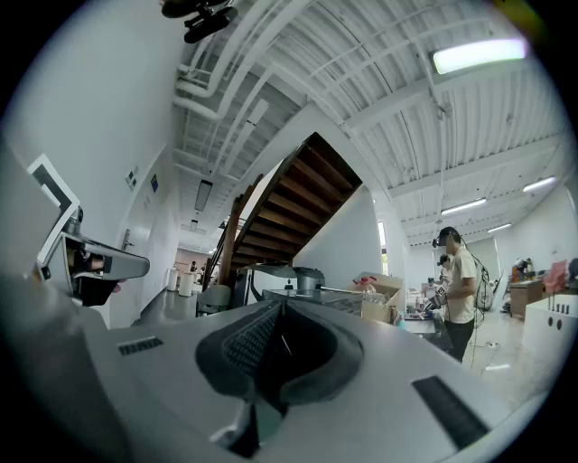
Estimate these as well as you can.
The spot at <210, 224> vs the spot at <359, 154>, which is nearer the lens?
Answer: spot at <359, 154>
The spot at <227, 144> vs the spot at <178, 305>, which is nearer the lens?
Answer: spot at <227, 144>
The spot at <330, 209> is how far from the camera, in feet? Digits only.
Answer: 7.5
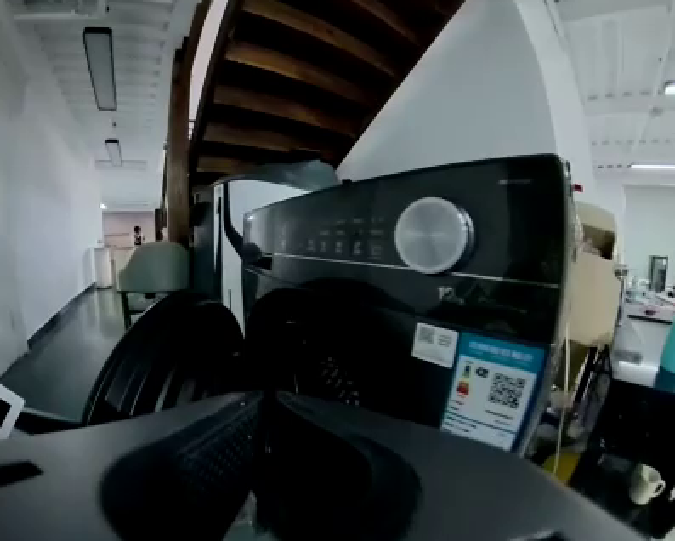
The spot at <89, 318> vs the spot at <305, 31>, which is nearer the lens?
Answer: spot at <305, 31>
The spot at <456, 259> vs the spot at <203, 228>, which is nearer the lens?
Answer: spot at <456, 259>
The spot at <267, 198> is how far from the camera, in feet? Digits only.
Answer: 2.7
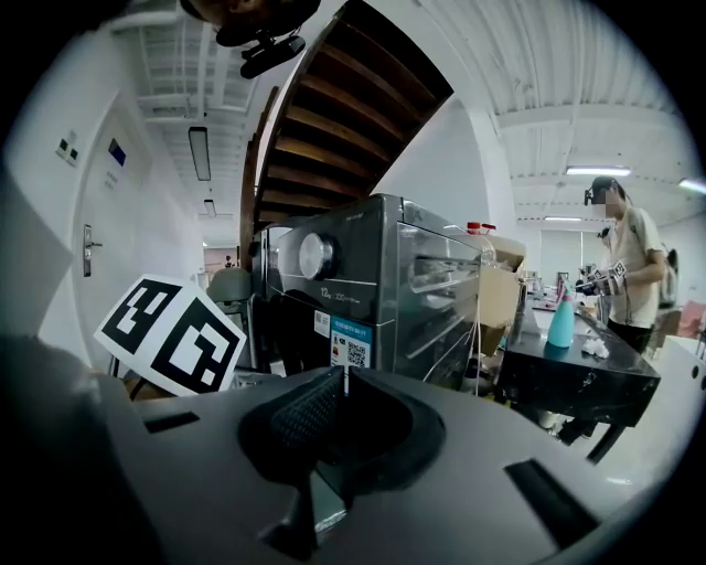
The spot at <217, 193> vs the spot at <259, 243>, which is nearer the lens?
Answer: spot at <259, 243>
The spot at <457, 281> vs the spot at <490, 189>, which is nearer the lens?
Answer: spot at <457, 281>
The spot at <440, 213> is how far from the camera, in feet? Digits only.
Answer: 4.5
